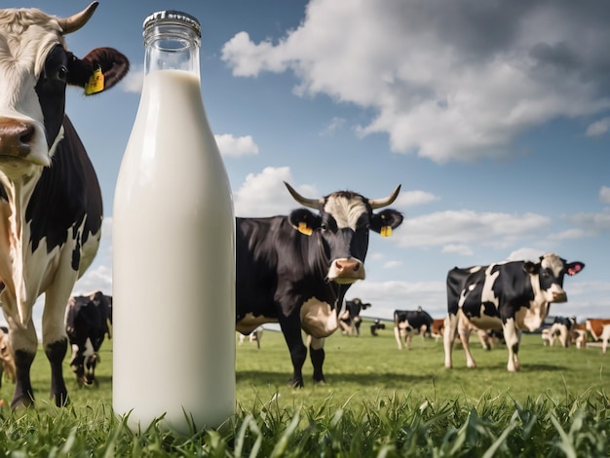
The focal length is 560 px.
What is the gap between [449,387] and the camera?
18.1 feet

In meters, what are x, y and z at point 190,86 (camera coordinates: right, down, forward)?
(-0.33, -0.41, 1.62)

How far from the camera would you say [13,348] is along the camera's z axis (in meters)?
3.31

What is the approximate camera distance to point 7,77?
9.00 feet

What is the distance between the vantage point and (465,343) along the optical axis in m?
8.62

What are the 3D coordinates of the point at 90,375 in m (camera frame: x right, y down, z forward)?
(-2.24, 1.53, 5.86)

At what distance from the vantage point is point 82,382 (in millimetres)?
5746

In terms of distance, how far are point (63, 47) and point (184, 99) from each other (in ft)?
6.47

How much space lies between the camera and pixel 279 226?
608 centimetres

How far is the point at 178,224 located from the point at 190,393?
0.44 m

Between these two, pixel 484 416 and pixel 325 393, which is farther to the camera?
pixel 325 393

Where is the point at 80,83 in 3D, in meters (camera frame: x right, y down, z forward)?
(-1.28, -0.83, 3.21)

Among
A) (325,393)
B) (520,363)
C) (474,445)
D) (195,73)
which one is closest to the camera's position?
(474,445)

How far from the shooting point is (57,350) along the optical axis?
11.0 feet

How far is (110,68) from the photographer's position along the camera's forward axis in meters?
3.52

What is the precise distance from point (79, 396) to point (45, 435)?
3.40 m

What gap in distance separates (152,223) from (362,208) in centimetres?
425

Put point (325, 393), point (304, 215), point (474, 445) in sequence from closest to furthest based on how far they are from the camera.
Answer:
point (474, 445)
point (325, 393)
point (304, 215)

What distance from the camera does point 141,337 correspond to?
1.47m

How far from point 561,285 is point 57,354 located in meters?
7.09

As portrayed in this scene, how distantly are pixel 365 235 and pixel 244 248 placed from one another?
130cm

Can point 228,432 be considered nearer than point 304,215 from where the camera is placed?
Yes

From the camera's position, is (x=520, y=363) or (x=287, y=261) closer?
(x=287, y=261)
